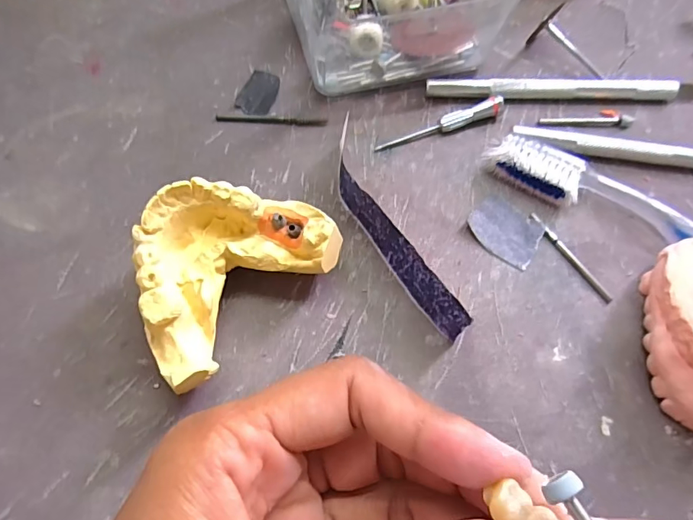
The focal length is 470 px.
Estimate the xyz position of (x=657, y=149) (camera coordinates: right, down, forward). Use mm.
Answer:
(134, -47, 202)

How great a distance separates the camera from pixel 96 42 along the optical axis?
225 mm

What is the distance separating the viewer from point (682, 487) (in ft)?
0.50

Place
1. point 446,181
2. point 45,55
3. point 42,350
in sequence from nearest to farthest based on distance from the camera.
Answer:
1. point 42,350
2. point 446,181
3. point 45,55

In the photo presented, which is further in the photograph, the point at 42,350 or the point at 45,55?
the point at 45,55

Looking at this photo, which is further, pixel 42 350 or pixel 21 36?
pixel 21 36

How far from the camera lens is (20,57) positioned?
219 millimetres

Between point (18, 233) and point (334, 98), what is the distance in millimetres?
141

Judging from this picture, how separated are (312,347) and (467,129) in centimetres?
12.0

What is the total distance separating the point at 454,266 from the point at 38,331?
0.15 m

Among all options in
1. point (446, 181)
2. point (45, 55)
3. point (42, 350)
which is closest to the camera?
point (42, 350)

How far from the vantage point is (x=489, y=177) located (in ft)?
0.66

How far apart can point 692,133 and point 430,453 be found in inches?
7.99

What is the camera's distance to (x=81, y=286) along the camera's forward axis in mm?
174

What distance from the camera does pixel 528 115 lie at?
216 millimetres

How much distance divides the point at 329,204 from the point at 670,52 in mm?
191

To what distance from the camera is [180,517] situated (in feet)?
0.32

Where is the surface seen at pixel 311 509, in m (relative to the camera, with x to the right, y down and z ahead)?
(-0.009, 0.066, 0.125)

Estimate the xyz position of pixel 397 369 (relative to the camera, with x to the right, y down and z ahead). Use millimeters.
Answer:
(18, 39, 167)

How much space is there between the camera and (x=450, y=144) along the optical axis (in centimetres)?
20.7

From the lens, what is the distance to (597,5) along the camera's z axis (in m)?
0.24
